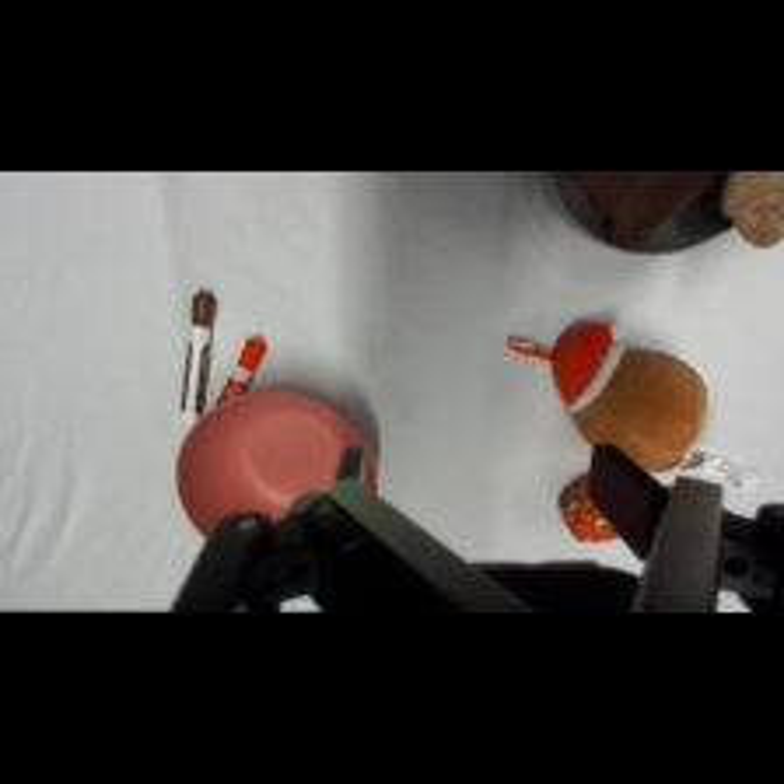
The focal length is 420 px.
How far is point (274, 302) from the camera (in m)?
0.375
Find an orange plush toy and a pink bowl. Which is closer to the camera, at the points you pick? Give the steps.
Orange plush toy: pixel (652, 407), depth ≈ 33.0 cm
Pink bowl: pixel (257, 453), depth ≈ 41.1 cm
Comparison: 33.0 < 41.1
Answer: orange plush toy
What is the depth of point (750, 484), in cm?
43.1
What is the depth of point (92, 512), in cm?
44.3
